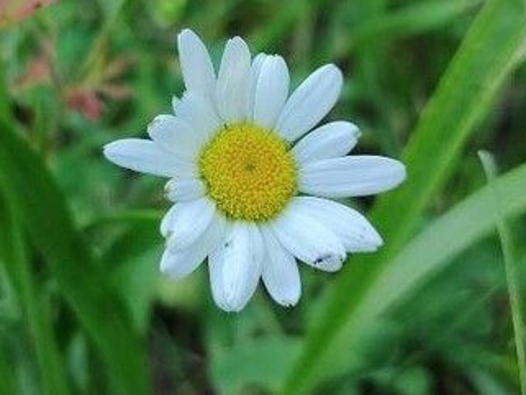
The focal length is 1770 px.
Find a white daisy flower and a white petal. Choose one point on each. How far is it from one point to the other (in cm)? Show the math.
White daisy flower: at (256, 174), depth: about 26.0 cm
White petal: at (351, 176), depth: about 25.8 cm
Offset in the image plane: about 1.4 cm
Depth offset = 26.0 - 25.8 = 0.2 cm
Total distance = sqrt(offset in the image plane^2 + depth offset^2) = sqrt(1.4^2 + 0.2^2) = 1.4 cm
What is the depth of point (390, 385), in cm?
31.5
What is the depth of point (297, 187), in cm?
26.2
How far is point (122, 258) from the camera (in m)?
0.304
